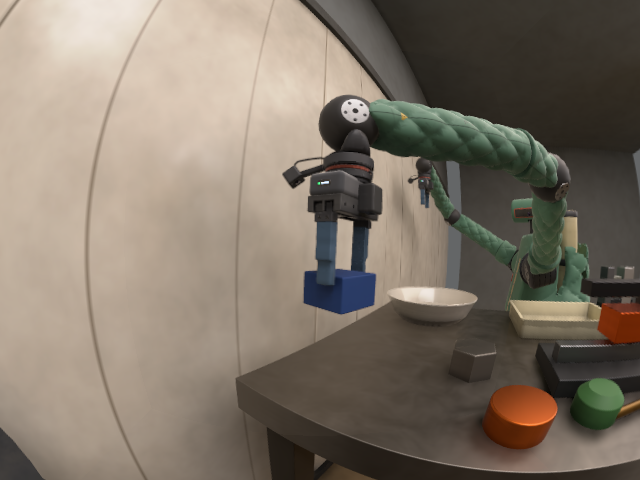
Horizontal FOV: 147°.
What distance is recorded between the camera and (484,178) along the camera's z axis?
335.2cm

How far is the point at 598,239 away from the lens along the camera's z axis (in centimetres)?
213.3

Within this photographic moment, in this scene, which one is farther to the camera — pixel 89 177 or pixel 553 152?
pixel 553 152

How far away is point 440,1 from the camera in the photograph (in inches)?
39.74

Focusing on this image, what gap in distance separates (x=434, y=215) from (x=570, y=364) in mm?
2420

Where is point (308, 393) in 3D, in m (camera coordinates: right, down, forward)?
(-0.016, 0.208, 0.294)

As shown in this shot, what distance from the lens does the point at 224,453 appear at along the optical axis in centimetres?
40.6

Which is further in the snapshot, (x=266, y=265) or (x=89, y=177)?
(x=266, y=265)

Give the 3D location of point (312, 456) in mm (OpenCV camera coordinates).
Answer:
(-14, 390, 330)

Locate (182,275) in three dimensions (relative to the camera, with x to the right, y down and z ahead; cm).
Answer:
(-23.3, 6.0, 37.5)

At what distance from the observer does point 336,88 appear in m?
0.766

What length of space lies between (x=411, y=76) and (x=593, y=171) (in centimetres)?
360.8

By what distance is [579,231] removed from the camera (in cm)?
236.7

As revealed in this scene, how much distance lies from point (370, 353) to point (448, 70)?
2.558m

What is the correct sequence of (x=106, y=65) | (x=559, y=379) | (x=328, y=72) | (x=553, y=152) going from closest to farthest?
(x=559, y=379)
(x=106, y=65)
(x=328, y=72)
(x=553, y=152)

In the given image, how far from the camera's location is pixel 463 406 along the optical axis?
0.234 meters

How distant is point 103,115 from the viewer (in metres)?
0.237

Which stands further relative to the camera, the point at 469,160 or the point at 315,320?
the point at 315,320

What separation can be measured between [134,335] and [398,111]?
20.15 inches

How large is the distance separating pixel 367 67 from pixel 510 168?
916mm

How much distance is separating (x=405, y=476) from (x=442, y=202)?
142.6 cm

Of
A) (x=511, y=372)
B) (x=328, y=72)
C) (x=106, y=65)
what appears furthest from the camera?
(x=328, y=72)

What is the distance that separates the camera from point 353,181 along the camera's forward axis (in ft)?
0.952
